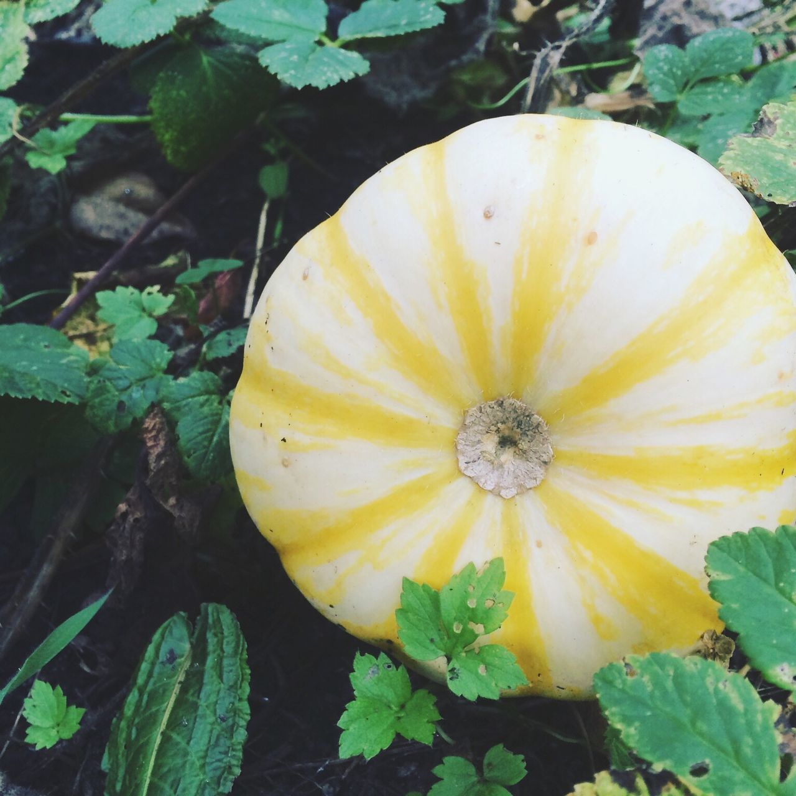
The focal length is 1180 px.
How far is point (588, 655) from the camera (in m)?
0.365
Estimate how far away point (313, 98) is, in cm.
53.1
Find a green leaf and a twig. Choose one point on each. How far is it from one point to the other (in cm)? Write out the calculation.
Green leaf: at (206, 102), depth ≈ 49.8 cm
Twig: at (256, 261), depth ≈ 51.8 cm
Difference in the image plane ≈ 6.7 cm
Depth difference = 51.8 − 49.8 = 2.0 cm
Distance = √(difference in the image plane² + depth difference²) = √(6.7² + 2.0²) = 7.0 cm
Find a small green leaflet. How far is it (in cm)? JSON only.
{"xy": [461, 630], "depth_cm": 35.6}
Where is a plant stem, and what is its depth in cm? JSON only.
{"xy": [104, 119], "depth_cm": 51.3}
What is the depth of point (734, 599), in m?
0.336
